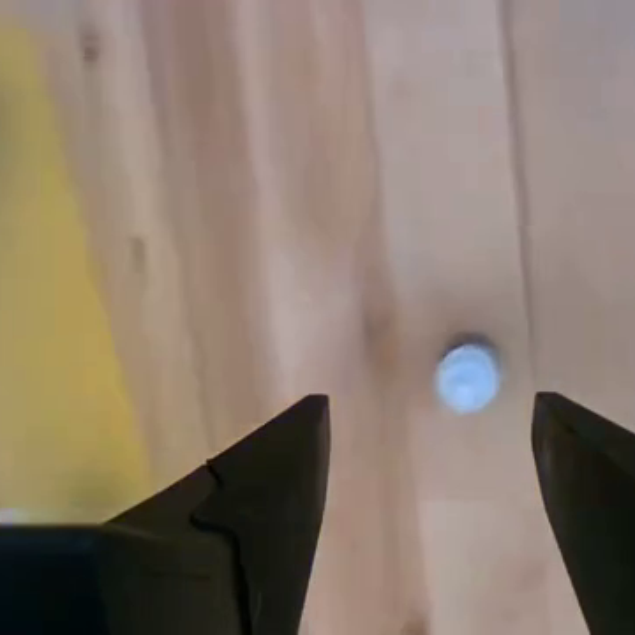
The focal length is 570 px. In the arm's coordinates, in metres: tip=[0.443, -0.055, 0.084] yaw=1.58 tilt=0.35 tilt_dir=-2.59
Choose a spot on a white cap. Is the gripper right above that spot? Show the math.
White cap: pixel (468, 378)
Spot straight below the gripper: (454, 382)
Error right in the picture ~ 0.004 m
Error up in the picture ~ 0.002 m
Picture right, in the arm's axes = (cos(yaw), sin(yaw)) = (cos(1.58), sin(1.58)) = (-0.009, 1.000)
Picture up, in the arm's axes = (-sin(yaw), cos(yaw)) = (-1.000, -0.009)
Move = error right * picture right + error up * picture up = 0.004 * (-0.009, 1.000) + 0.002 * (-1.000, -0.009) = (-0.002, 0.004) m
New position = tip + move = (0.443, -0.055) + (-0.002, 0.004) = (0.441, -0.051) m
Distance to move = sqrt((-0.002)**2 + 0.004**2) = 0.004 m
Lined up (within 0.02 m)? 0.004 < 0.02, so yes
